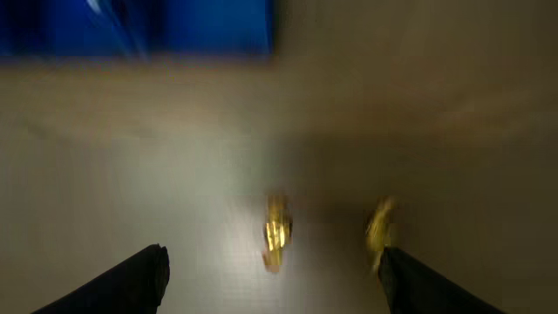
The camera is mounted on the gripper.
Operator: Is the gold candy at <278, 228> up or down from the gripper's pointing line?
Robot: It's down in the gripper's frame.
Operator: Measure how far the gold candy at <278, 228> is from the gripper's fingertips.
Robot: Estimated at 0.134 m.
